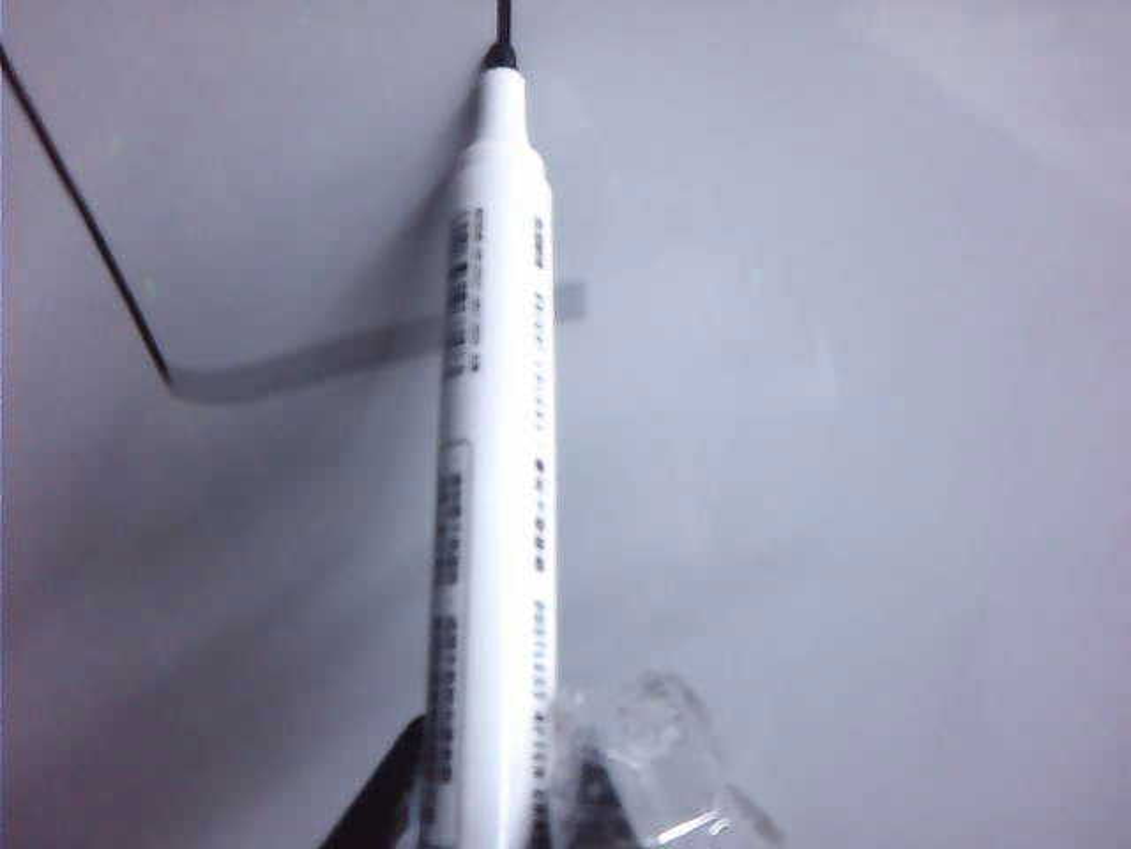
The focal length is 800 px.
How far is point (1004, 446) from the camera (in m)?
0.170
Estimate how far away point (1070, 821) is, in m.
0.238
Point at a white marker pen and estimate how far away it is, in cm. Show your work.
Position in the image: (493, 444)
Edges: (440, 440), (555, 445)
Size in the image = sqrt((555 - 440)**2 + (445 - 440)**2) = 115 px
True size ~ 1.5 cm
Depth = focal length * true size / size in the image = 800 * 1.5 / 115 = 10.4 cm
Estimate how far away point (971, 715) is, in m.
0.211
